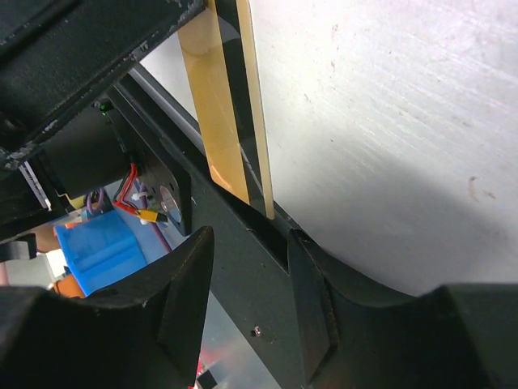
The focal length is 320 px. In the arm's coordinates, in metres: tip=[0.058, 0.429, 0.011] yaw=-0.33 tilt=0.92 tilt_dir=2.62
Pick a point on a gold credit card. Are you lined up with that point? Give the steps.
Gold credit card: at (216, 40)
Spot straight below the gripper: (272, 221)
Gap right in the picture ≈ -0.027 m
Gap up in the picture ≈ 0.079 m
Picture right, in the arm's axes = (cos(yaw), sin(yaw)) = (cos(-0.33), sin(-0.33)) = (0.946, -0.324)
Picture up, in the arm's axes = (-sin(yaw), cos(yaw)) = (0.324, 0.946)
Move = gap right · picture right + gap up · picture up = -0.027 · (0.946, -0.324) + 0.079 · (0.324, 0.946) = (0.000, 0.083) m
New position = tip + move = (0.058, 0.429) + (0.000, 0.083) = (0.058, 0.512) m
Distance to move = √(0.000² + 0.083²) = 0.083 m
Lined up (within 0.02 m)? 0.083 ≥ 0.02, so no
